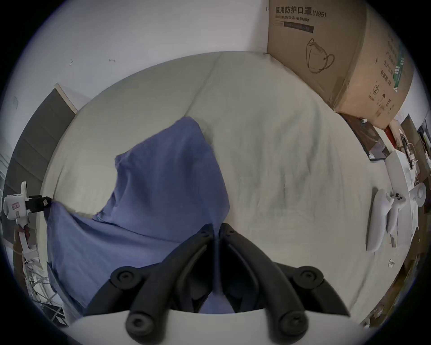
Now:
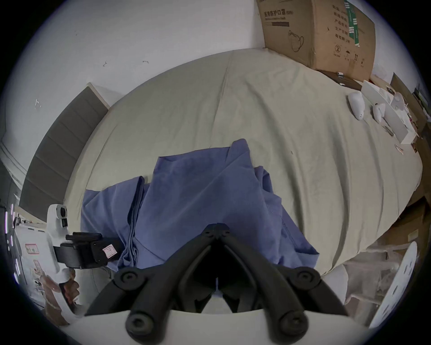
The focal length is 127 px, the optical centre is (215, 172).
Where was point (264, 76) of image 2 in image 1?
[257, 137]
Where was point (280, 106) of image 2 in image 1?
hidden
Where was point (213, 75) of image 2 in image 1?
[167, 111]
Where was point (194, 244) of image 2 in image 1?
on the gripper
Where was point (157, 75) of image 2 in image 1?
[125, 79]
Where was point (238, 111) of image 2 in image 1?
hidden
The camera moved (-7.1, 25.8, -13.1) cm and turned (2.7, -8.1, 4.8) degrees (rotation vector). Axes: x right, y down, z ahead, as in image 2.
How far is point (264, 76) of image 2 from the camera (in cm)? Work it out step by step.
In image 1: (257, 137)
Lens distortion: too large to triangulate
Depth by eye ≈ 31.3 cm
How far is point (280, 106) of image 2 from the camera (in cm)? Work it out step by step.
In image 1: hidden, so can't triangulate
Depth by eye ≈ 22.7 cm
